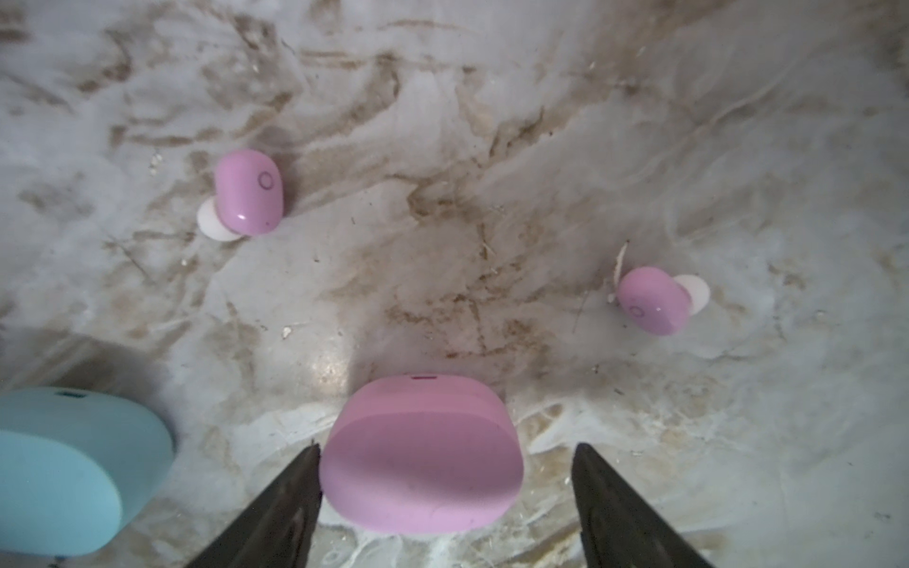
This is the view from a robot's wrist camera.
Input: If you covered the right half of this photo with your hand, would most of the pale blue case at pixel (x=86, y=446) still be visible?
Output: yes
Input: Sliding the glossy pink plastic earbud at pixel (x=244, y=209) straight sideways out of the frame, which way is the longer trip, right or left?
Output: right
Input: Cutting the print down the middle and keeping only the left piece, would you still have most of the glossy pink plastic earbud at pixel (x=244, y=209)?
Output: yes
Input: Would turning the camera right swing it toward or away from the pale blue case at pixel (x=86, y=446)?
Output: away from
